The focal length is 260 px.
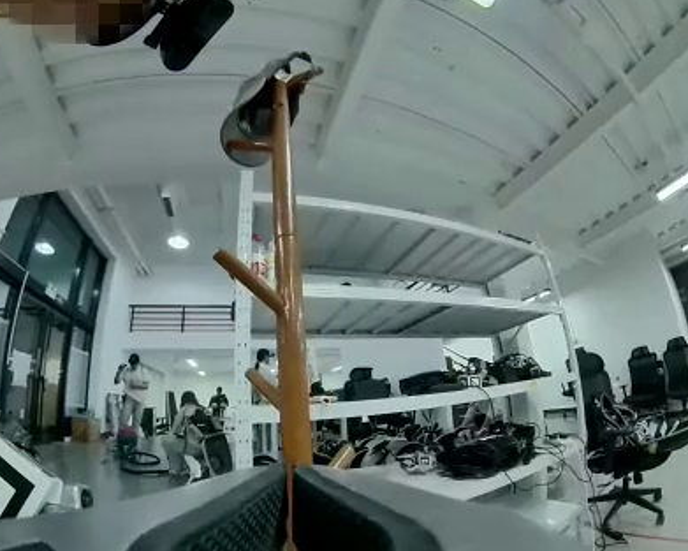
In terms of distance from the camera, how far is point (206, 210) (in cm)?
462.6

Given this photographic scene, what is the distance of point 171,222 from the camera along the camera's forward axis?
4.683 meters

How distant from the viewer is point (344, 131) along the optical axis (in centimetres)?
174.4

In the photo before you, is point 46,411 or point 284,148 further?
point 46,411

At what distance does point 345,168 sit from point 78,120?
2076 mm

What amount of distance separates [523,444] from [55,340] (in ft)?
20.098

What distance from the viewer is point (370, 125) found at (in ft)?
6.396

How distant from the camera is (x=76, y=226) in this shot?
3649 millimetres

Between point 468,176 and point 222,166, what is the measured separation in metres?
2.165

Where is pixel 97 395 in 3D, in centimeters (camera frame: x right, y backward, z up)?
(-485.2, -349.6, -220.2)

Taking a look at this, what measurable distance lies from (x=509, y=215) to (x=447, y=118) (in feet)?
4.583

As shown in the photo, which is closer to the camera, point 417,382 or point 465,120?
point 417,382

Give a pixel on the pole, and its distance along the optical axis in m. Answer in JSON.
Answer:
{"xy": [287, 264], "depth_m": 0.297}

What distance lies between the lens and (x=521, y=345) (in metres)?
1.829

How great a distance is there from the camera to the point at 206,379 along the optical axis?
500.5 centimetres

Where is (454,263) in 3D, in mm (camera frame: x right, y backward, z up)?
(742, -1797, 96)

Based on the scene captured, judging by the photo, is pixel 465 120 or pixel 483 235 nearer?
pixel 483 235

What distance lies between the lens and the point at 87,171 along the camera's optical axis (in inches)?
53.10
